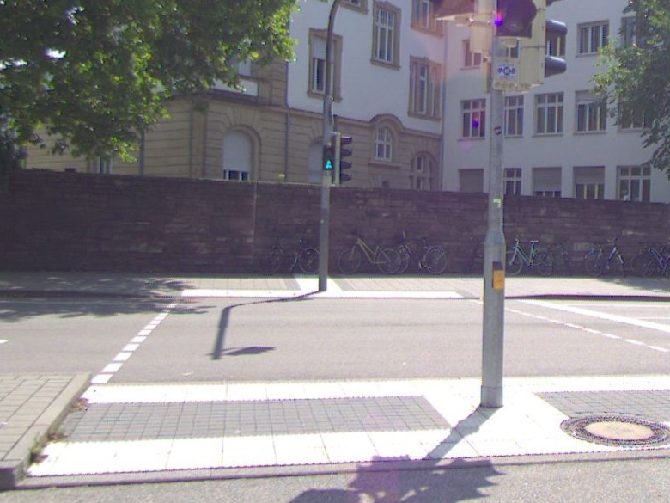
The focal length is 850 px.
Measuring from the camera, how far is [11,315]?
40.7ft

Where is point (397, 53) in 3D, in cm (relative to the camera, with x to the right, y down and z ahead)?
(320, -965, 4275)

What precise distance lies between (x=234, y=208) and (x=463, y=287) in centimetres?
673

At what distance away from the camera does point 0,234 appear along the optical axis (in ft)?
68.9

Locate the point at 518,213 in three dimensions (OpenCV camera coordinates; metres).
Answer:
(5.42, -1.08, 24.47)

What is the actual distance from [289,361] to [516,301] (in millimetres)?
8690

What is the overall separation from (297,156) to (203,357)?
99.1ft

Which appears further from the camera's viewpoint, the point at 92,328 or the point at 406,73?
the point at 406,73

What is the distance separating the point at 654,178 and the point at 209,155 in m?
19.2

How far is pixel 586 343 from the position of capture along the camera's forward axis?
9482 millimetres

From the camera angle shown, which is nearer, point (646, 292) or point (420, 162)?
point (646, 292)

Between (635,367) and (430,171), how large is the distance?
37.8 metres

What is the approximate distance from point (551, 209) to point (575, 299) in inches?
331

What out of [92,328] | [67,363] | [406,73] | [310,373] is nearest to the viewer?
[310,373]

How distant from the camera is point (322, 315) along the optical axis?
12629 millimetres

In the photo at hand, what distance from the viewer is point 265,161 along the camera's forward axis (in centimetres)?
3694

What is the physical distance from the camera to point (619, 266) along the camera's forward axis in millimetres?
25189

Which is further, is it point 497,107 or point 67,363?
point 67,363

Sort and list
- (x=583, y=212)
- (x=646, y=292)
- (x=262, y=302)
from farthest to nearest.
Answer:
(x=583, y=212)
(x=646, y=292)
(x=262, y=302)

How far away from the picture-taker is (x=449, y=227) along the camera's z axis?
78.3 feet

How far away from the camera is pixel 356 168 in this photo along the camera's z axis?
40865 mm

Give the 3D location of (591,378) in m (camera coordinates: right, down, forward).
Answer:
(2.16, 1.03, 6.93)

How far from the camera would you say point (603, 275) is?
22.5m
